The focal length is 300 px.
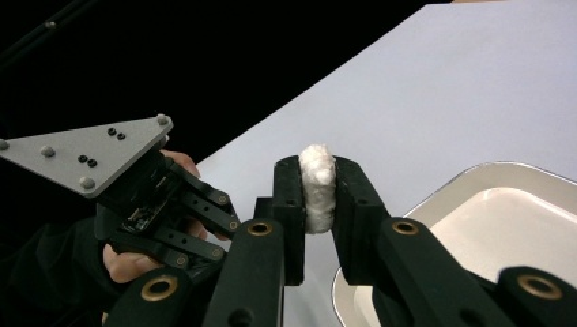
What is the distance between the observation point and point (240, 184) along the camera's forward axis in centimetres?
38.9

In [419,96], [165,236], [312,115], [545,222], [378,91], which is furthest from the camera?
[312,115]

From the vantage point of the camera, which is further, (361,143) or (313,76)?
(313,76)

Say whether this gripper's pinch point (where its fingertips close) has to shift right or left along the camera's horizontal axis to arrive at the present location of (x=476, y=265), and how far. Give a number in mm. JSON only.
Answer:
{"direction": "right", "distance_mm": 101}

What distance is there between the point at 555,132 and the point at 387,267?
0.221m

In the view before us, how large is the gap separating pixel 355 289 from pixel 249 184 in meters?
0.208

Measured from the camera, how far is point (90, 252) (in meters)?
0.276

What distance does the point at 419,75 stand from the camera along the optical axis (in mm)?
355

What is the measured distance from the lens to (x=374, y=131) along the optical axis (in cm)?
32.1

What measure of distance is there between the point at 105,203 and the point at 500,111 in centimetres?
31.4

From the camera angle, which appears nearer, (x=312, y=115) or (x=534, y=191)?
(x=534, y=191)

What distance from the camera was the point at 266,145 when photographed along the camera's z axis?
43.4cm

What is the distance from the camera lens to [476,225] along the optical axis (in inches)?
7.40

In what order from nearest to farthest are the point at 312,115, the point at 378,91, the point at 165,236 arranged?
the point at 165,236 → the point at 378,91 → the point at 312,115

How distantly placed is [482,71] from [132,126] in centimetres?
32.6

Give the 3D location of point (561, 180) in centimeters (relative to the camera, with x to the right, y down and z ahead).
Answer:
(15.3, 1.0, 16.4)

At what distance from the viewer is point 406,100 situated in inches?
13.06

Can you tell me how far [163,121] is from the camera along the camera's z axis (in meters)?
0.197

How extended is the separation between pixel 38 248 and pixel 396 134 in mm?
382

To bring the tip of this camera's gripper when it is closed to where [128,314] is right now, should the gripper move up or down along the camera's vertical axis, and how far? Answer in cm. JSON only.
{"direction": "down", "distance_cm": 1.9}

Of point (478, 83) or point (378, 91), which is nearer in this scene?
point (478, 83)

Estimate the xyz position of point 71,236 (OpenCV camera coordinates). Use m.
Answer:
(-0.217, 0.074, 0.295)

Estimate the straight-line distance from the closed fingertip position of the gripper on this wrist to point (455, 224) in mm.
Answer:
137

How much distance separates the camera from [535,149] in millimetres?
206

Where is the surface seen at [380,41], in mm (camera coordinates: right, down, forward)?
(156, -205, 497)

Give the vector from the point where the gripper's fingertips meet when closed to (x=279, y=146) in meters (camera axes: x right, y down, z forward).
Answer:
(-0.020, -0.029, 0.296)
